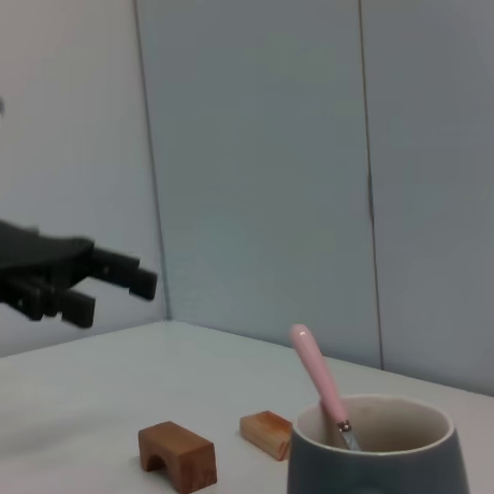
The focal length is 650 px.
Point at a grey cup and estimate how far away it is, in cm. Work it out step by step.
Pixel: (410, 455)
Edge pixels: (291, 444), (459, 444)
Size in the image = 459 - 291 = 168 px
True size ≈ 7.6 cm
Depth = focal length * true size / size in the image = 650 * 7.6 / 168 = 29.4 cm
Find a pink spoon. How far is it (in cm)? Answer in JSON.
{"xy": [322, 386], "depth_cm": 34.3}
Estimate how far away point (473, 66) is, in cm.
55.1
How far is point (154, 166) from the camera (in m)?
0.996
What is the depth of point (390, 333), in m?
0.663
